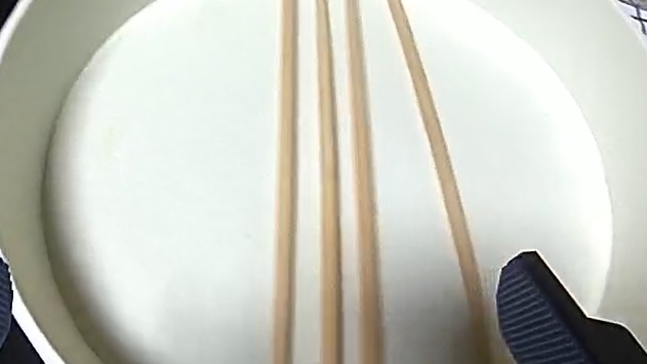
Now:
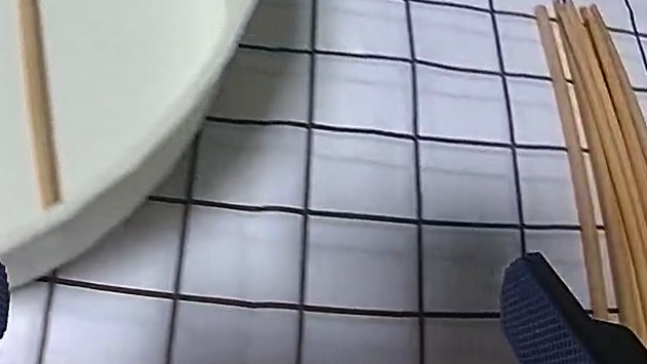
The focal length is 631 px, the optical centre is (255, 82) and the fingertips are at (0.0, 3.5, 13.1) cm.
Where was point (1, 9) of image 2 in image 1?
[416, 178]
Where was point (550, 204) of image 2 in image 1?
out of view
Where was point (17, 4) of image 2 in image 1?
[436, 177]
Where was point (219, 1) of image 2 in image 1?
[605, 200]
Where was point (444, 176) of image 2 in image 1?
out of view
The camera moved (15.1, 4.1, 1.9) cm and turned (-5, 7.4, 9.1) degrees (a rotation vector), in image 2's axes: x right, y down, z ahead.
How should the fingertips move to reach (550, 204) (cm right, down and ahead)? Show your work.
In image 1: out of view, so can't triangulate
Depth ≈ 25.5 cm
Right of the camera ≈ 13.1 cm
Down from the camera ≈ 5.4 cm
Offset = (right, down, depth) - fingertips = (13.1, 5.4, 25.5) - (0.0, 3.5, 13.1) = (13.1, 1.9, 12.4) cm
Between the fingers? no
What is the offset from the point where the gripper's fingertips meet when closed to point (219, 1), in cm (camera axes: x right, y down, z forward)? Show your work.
In image 1: (605, 200)
Lens distortion: too large to triangulate
Depth ≈ 27.2 cm
Right of the camera = (x - centre x) · depth / focal length = (219 - 255) · 27.2 / 631 = -1.6 cm
Down from the camera = (y - centre y) · depth / focal length = (1 - 82) · 27.2 / 631 = -3.5 cm
Offset = (right, down, depth) - fingertips = (-1.6, -3.5, 27.2) - (0.0, 3.5, 13.1) = (-1.6, -7.0, 14.1) cm
Between the fingers? no
